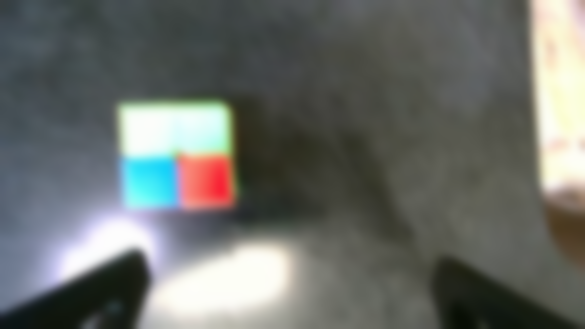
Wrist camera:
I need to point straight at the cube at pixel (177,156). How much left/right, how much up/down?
left: 5.5 cm, up: 1.1 cm
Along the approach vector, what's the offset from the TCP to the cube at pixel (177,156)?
5.3 cm
